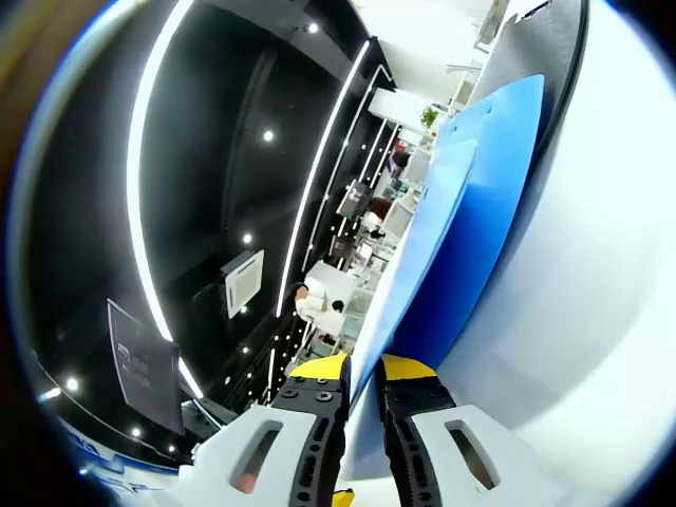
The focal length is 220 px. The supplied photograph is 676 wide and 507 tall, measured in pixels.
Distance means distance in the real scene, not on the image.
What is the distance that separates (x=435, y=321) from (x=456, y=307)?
20 millimetres

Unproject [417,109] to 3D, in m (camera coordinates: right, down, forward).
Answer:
(1.522, -3.902, 4.864)

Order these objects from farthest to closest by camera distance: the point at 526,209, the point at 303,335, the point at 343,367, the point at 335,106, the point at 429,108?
the point at 303,335, the point at 335,106, the point at 429,108, the point at 526,209, the point at 343,367

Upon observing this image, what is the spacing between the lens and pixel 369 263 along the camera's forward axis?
399.4 cm

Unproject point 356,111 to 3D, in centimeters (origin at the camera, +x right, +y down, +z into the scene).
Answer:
(-9.4, -356.9, 467.5)

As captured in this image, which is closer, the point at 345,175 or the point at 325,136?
the point at 325,136

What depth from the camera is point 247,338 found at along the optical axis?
409.9 centimetres

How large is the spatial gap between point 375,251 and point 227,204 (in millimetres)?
2529

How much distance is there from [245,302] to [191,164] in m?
2.521

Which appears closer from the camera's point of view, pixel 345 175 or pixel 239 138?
pixel 239 138

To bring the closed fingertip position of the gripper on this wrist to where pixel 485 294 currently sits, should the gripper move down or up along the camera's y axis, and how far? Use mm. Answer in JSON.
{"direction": "up", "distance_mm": 29}

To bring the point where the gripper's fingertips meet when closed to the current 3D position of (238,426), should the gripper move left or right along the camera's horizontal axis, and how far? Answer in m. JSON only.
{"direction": "left", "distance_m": 0.050}

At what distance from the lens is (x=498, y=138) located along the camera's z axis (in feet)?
0.443

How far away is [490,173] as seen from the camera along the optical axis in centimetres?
13.9

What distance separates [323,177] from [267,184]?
189.5 cm

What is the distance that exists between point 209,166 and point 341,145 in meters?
3.562

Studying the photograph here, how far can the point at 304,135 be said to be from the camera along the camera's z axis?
11.147ft

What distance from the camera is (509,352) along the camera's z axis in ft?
0.296

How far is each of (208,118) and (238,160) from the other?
0.780m

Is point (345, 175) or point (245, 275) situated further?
point (345, 175)

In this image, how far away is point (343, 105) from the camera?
4102 millimetres

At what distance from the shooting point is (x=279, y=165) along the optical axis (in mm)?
3203

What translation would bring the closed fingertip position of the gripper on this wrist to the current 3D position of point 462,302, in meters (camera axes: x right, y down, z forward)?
(0.058, -0.024, 0.012)

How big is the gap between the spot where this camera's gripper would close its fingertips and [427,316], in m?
0.050

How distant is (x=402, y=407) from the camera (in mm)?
64

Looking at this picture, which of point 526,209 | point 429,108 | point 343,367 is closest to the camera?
point 343,367

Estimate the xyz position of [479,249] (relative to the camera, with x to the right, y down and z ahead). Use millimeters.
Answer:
(80, -4, 136)
